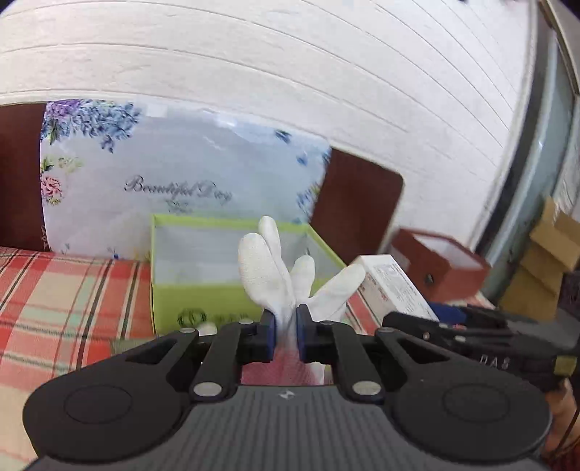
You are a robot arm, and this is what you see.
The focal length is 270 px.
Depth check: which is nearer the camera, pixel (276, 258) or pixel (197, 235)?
Pixel (276, 258)
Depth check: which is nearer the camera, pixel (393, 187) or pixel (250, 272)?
Pixel (250, 272)
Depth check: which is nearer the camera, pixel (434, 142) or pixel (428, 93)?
Pixel (428, 93)
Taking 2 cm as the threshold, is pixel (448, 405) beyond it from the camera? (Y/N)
Y
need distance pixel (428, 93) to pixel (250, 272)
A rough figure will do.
58 cm
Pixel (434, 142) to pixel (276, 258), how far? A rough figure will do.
57 cm
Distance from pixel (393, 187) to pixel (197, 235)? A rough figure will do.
41 cm
